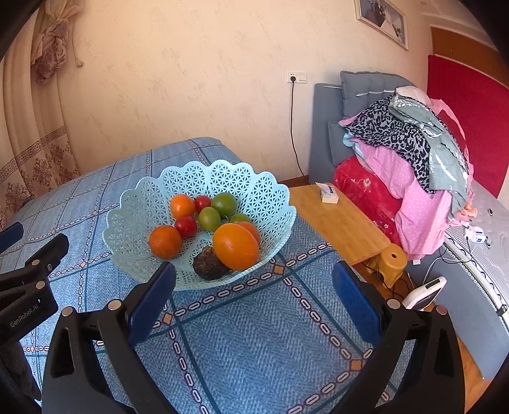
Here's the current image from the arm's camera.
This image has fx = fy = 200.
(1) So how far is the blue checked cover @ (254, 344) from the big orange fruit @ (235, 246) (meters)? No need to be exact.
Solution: I get 0.09 m.
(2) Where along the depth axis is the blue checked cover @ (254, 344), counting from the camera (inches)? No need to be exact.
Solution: Roughly 5 in.
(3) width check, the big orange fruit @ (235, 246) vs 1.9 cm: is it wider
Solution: yes
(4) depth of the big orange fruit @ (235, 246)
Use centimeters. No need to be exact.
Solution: 16 cm from the camera.
